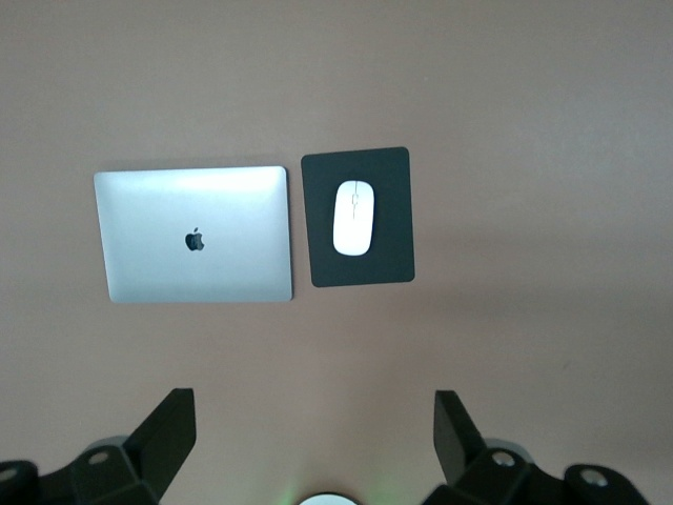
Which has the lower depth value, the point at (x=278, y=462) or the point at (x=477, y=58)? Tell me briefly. The point at (x=477, y=58), it seems.
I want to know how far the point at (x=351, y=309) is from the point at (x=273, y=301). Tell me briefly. approx 12.7 centimeters
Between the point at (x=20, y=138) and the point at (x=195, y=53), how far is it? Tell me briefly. Just about 30.9 centimeters.
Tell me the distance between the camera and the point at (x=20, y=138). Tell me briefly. The depth is 63.0 centimeters.
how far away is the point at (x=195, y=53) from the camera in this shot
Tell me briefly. I'd say 59.7 centimeters.
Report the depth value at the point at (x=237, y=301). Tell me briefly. Around 65.9 centimeters.
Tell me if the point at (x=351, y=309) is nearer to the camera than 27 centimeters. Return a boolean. False
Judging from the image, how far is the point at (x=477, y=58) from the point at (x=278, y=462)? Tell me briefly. Estimated: 73.1 centimeters.
